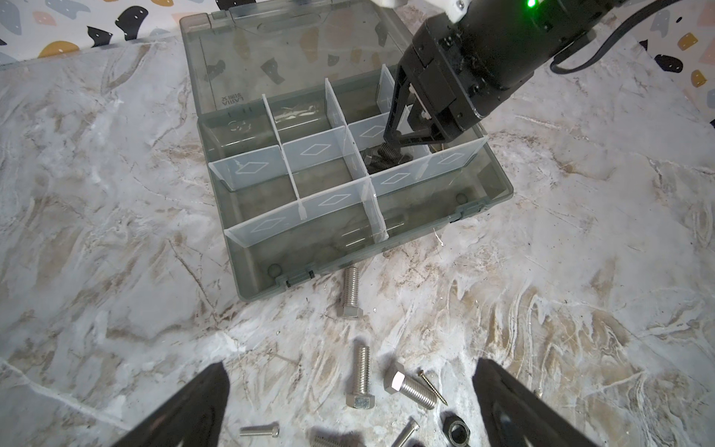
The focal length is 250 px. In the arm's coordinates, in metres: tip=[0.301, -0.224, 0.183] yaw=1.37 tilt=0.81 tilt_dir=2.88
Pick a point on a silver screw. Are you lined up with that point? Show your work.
Silver screw: at (351, 311)
Where the gripper would land if lowered vertically: (338, 349)
Error right in the image ≈ 0.011 m
Error up in the image ≈ 0.034 m
Image right, in the arm's axes = (cos(yaw), sin(yaw)) = (cos(1.37), sin(1.37)) = (0.199, 0.980)
Image up, in the arm's axes = (-sin(yaw), cos(yaw)) = (-0.980, 0.199)
Move = error right × image right + error up × image up = 0.011 × (0.199, 0.980) + 0.034 × (-0.980, 0.199) = (-0.031, 0.018) m
New position = tip + move = (0.301, -0.224) + (-0.031, 0.018) = (0.270, -0.206) m
Length of the move = √((-0.031)² + 0.018²) = 0.036 m
Lined up (within 0.02 m)? 0.036 ≥ 0.02, so no
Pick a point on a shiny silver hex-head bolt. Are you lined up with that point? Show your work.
Shiny silver hex-head bolt: at (398, 382)
Where the gripper would land if lowered vertically: (338, 349)
Error right in the image ≈ 0.055 m
Error up in the image ≈ -0.026 m
Image right, in the arm's axes = (cos(yaw), sin(yaw)) = (cos(1.37), sin(1.37)) = (0.199, 0.980)
Image up, in the arm's axes = (-sin(yaw), cos(yaw)) = (-0.980, 0.199)
Move = error right × image right + error up × image up = 0.055 × (0.199, 0.980) + (-0.026) × (-0.980, 0.199) = (0.036, 0.049) m
New position = tip + move = (0.301, -0.224) + (0.036, 0.049) = (0.337, -0.175) m
Length of the move = √(0.036² + 0.049²) = 0.061 m
Lined up (within 0.02 m)? 0.061 ≥ 0.02, so no
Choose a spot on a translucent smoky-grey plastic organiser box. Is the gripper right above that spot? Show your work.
Translucent smoky-grey plastic organiser box: at (291, 66)
Where the gripper would land if lowered vertically: (338, 349)
Error right in the image ≈ -0.072 m
Error up in the image ≈ 0.354 m
Image right, in the arm's axes = (cos(yaw), sin(yaw)) = (cos(1.37), sin(1.37)) = (0.199, 0.980)
Image up, in the arm's axes = (-sin(yaw), cos(yaw)) = (-0.980, 0.199)
Move = error right × image right + error up × image up = -0.072 × (0.199, 0.980) + 0.354 × (-0.980, 0.199) = (-0.361, 0.000) m
New position = tip + move = (0.301, -0.224) + (-0.361, 0.000) = (-0.060, -0.224) m
Length of the move = √((-0.361)² + 0.000²) = 0.361 m
Lined up (within 0.02 m)? 0.361 ≥ 0.02, so no
